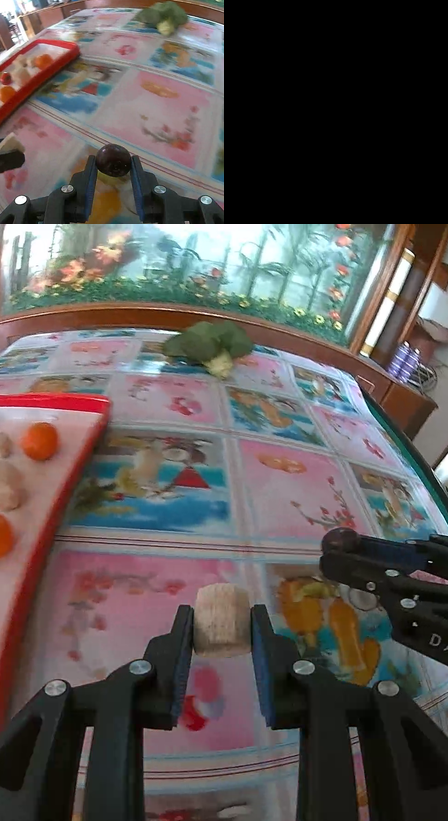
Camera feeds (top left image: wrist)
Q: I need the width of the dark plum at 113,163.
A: 1.0in
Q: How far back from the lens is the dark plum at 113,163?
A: 4.2in
